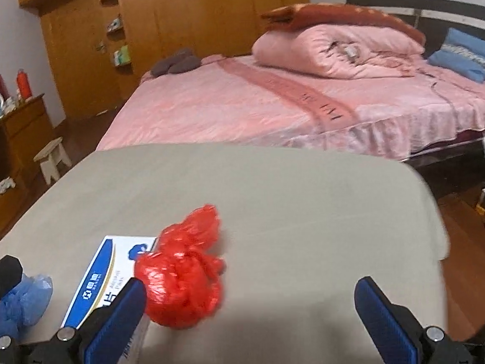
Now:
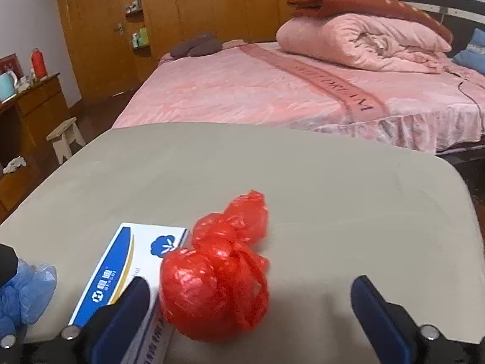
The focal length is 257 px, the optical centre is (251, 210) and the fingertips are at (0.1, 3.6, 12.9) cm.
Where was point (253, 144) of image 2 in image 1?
[219, 162]
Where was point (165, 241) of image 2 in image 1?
[139, 249]
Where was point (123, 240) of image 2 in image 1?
[106, 249]
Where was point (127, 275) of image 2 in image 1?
[110, 276]
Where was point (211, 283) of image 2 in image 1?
[171, 277]
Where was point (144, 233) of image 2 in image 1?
[123, 243]
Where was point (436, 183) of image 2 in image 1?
[388, 186]
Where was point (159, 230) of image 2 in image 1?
[135, 240]
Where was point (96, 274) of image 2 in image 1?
[86, 278]
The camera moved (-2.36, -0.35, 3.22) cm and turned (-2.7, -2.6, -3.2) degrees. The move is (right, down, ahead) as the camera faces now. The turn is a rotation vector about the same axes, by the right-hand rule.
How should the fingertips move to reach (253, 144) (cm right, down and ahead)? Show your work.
Same point in image 1: (219, 162)
Lens distortion: small
Without the rotation = (219, 162) rotated by (2.7, 2.6, 3.2) degrees = (234, 148)
Shift in x = 234 - 253 = -19 px
Pixels from centre = 234 - 251 = -17 px
Depth = (focal length · move right - pixels from centre · move ahead) / shift = (257 · (-2.36) - (-17) · 3.22) / (-19) = (-606.52 - (-54.74)) / (-19) = -551.78 / (-19) = 29.0 cm
Right of the camera = (x - centre x) · depth / focal length = (253 - 251) · 29.0 / 257 = 0.2 cm
Down from the camera = (y - centre y) · depth / focal length = (144 - 210) · 29.0 / 257 = -7.4 cm
From the fingertips = (right, down, depth) - fingertips = (0.2, -7.4, 29.0) - (0.1, 3.6, 12.9) = (0.1, -11.0, 16.1) cm
Is that point where the fingertips would close? no
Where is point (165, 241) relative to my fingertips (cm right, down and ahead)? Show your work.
Same point in image 1: (139, 249)
Lens distortion: too large to triangulate
Depth ≈ 15.2 cm
Right of the camera ≈ -5.3 cm
Down from the camera ≈ 2.0 cm
From the fingertips = (right, down, depth) - fingertips = (-5.3, 2.0, 15.2) - (0.1, 3.6, 12.9) = (-5.4, -1.6, 2.3) cm
Is that point where the fingertips would close? no
